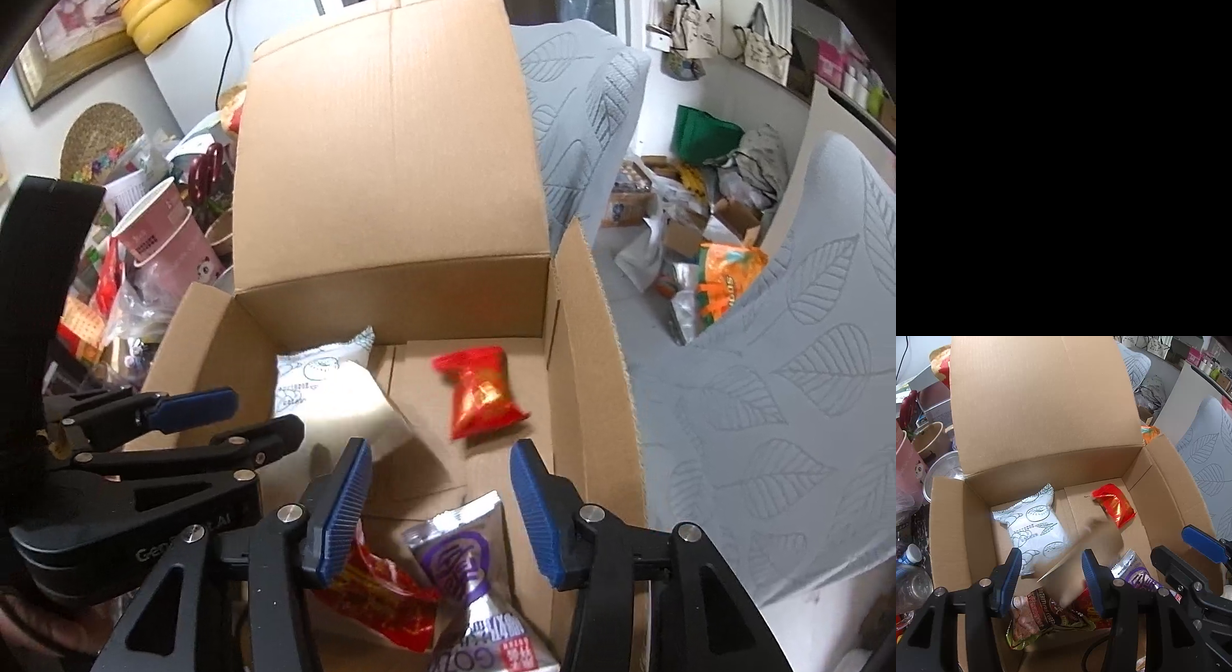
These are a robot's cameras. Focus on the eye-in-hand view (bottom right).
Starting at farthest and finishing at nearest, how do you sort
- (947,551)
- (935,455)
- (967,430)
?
(935,455), (967,430), (947,551)

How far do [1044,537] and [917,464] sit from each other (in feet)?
0.727

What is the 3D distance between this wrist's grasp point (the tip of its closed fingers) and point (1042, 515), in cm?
6.1

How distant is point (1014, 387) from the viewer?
0.129m

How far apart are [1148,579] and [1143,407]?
5.641 feet

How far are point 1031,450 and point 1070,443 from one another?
4.3cm

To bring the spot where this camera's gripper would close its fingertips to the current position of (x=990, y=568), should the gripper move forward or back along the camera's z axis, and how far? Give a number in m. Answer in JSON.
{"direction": "forward", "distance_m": 0.031}

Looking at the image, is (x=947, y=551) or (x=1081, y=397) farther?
(x=1081, y=397)

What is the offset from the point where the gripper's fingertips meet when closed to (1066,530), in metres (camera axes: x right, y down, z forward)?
(0.015, -0.003, 0.091)

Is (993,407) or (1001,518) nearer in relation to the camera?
(993,407)

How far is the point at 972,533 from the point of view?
14.1cm

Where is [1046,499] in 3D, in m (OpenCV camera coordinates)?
(-0.022, -0.006, 0.197)

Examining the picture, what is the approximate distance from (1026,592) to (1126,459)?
0.230 meters

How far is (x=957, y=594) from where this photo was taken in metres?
0.062

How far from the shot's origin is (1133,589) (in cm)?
6.9

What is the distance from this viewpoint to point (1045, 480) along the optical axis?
204mm

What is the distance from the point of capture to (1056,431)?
157mm

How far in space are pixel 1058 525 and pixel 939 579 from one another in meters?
0.136

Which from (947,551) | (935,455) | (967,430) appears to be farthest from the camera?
(935,455)

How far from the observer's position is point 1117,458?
0.667 feet

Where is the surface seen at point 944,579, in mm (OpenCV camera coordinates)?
(-91, 58, 86)

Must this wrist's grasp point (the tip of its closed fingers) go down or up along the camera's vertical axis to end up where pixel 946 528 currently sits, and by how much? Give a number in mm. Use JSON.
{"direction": "up", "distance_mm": 20}

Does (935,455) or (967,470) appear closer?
(967,470)

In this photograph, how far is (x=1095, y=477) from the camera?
0.239m

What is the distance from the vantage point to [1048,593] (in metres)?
0.151

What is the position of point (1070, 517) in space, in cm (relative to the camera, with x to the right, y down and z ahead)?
(0.9, 2.0, 22.7)

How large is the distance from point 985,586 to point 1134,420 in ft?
0.757
